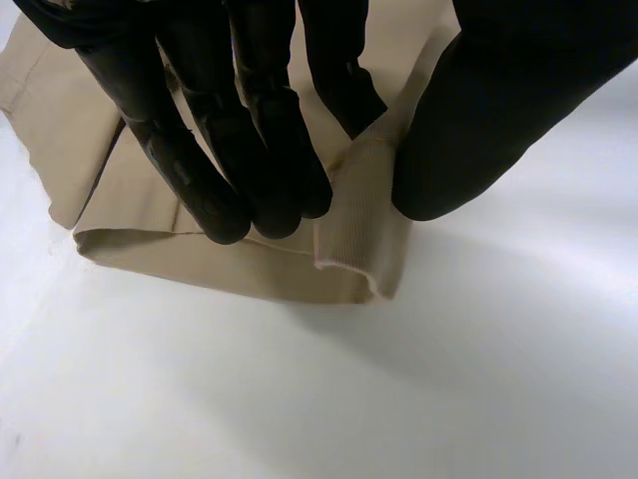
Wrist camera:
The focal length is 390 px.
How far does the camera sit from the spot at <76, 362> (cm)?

Approximately 25.9 cm.

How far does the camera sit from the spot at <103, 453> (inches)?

It's roughly 9.2 in from the lens.

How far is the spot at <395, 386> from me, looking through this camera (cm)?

The camera is 20.8 cm from the spot at <395, 386>.

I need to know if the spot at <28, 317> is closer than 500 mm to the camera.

yes

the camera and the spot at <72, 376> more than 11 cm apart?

yes

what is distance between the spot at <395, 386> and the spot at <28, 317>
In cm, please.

I get 26.4 cm.

